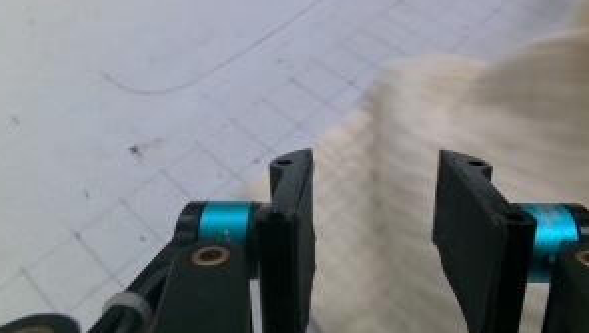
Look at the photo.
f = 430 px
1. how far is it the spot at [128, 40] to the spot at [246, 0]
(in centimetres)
7.0
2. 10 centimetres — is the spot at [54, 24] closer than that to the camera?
No
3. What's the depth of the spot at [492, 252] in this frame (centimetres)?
7.2
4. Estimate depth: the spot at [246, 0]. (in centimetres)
25.8
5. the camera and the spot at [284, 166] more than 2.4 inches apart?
Yes
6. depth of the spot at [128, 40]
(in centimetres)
23.5
